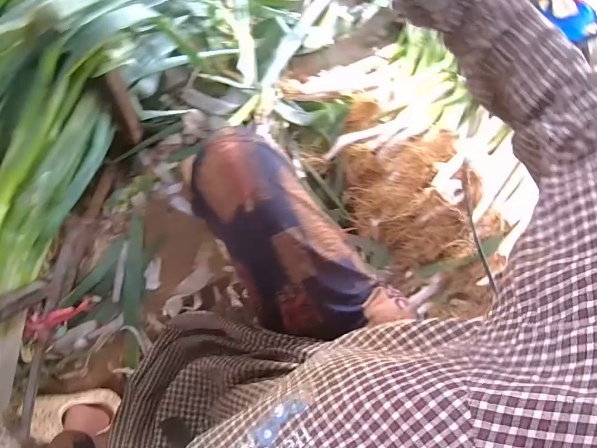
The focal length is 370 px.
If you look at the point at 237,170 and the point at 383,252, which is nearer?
the point at 237,170

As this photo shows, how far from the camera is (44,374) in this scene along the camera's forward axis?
0.59m

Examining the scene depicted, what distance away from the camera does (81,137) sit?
404 mm

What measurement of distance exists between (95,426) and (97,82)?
2.117ft

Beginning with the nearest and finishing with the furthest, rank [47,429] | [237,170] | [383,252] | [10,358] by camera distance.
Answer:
[237,170] < [10,358] < [47,429] < [383,252]

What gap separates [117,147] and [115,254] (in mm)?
229

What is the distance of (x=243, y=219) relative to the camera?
0.36 metres

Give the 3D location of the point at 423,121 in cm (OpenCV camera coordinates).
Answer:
(29.1, -23.7, 78.8)

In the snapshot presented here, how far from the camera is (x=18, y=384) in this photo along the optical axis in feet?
2.02

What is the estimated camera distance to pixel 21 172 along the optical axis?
297 mm

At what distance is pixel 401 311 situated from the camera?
16.79 inches

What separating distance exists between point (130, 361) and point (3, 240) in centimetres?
49.4

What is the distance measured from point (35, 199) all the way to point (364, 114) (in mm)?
669

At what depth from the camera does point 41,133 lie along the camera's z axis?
297mm

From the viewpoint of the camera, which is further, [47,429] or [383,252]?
[383,252]

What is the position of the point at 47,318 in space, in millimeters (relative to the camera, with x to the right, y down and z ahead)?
(-421, 156, 496)

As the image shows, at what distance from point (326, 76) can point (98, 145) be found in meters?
0.61

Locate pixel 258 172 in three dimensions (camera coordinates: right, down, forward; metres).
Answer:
(-0.039, -0.051, 0.360)

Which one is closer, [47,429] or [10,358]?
[10,358]

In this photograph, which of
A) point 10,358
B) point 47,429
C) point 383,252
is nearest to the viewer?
point 10,358

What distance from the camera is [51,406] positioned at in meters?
0.59

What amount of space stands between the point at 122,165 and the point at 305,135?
0.40m

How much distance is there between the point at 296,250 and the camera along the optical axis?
0.38 m
